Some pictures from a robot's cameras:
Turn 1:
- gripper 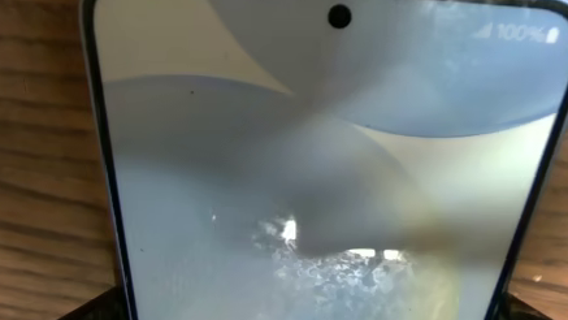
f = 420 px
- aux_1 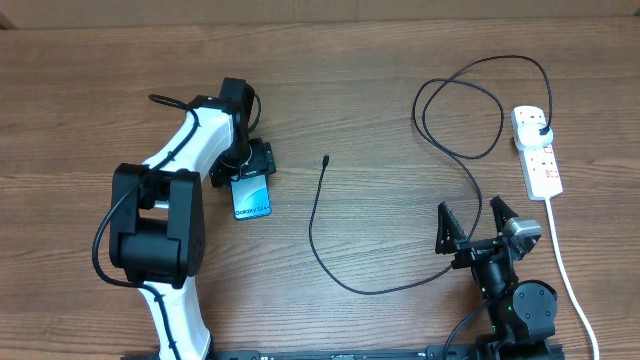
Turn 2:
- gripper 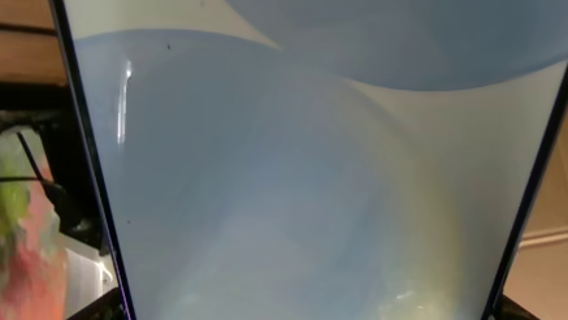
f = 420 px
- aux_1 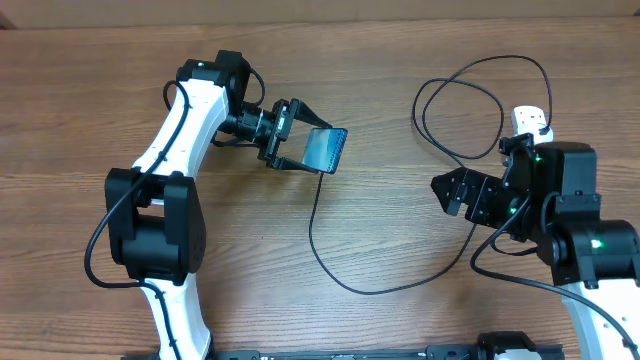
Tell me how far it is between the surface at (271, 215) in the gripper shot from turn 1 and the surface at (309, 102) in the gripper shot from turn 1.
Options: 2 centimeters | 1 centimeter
2 centimeters
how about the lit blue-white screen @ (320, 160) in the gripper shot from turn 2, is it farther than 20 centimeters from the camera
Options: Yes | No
No
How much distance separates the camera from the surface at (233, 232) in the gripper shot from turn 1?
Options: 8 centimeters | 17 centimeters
8 centimeters
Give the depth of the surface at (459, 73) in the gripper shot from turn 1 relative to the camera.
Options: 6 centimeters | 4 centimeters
6 centimeters
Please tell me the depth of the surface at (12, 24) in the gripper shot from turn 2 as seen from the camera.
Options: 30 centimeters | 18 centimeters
30 centimeters
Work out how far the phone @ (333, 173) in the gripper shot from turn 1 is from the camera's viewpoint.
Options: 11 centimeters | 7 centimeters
7 centimeters
